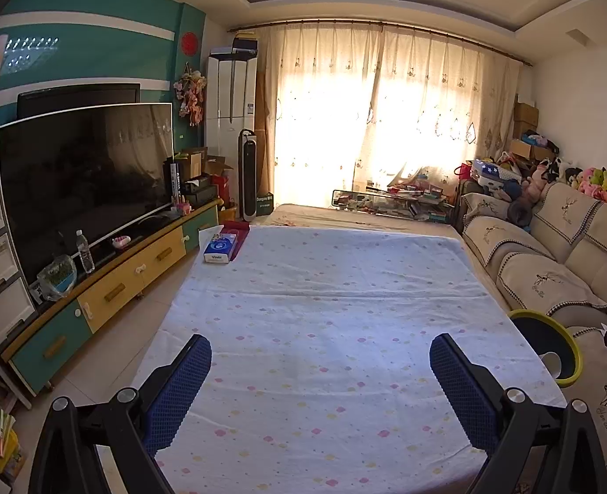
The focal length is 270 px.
Question: Camera distance of the point at (115,367) (feet)? Round it. Return JSON.
Answer: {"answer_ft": 3}

Question: Camera distance of the point at (410,151) (feet)? Round it. Return JSON.
Answer: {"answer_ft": 9}

Question: Camera distance of the point at (333,176) (feet)? Round it. Return JSON.
Answer: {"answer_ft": 10}

